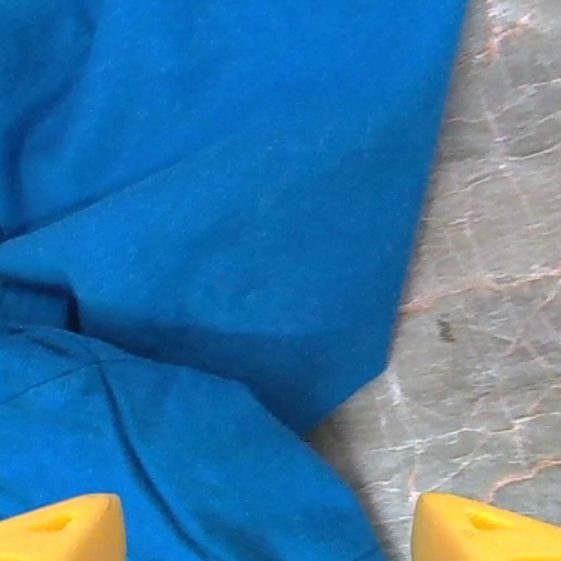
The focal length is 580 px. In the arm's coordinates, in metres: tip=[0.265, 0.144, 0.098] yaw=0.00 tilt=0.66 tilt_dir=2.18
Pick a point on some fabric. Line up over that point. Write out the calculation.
Fabric: pixel (126, 307)
Spot straight below the gripper: (383, 441)
Gap right in the picture ≈ -0.067 m
Gap up in the picture ≈ 0.039 m
Picture right, in the arm's axes = (cos(yaw), sin(yaw)) = (cos(0.00), sin(0.00)) = (1.000, 0.000)
Picture up, in the arm's axes = (-sin(yaw), cos(yaw)) = (0.000, 1.000)
Move = gap right × picture right + gap up × picture up = -0.067 × (1.000, 0.000) + 0.039 × (0.000, 1.000) = (-0.067, 0.039) m
Target = tip + move = (0.265, 0.144) + (-0.067, 0.039) = (0.198, 0.183) m
Distance to move = √((-0.067)² + 0.039²) = 0.078 m
Already lined up (within 0.02 m)? 0.078 ≥ 0.02, so no
